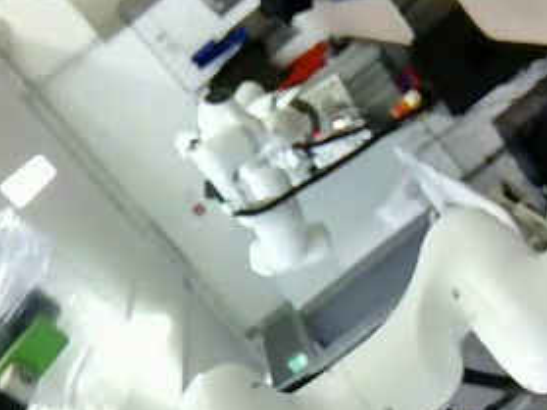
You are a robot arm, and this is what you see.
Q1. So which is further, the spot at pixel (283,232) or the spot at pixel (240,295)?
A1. the spot at pixel (240,295)

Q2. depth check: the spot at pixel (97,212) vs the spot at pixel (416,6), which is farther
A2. the spot at pixel (97,212)

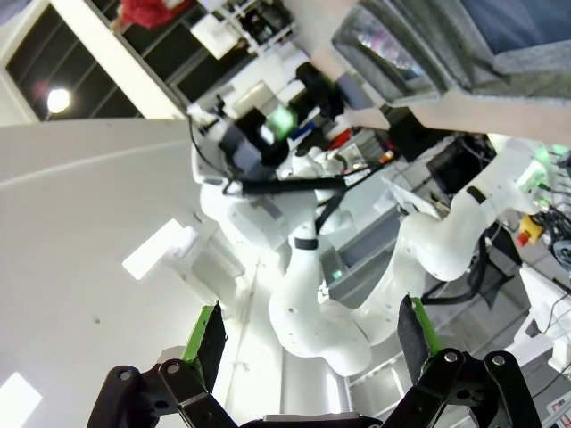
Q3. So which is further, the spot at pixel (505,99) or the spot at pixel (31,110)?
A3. the spot at pixel (31,110)

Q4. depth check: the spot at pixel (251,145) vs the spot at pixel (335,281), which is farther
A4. the spot at pixel (335,281)

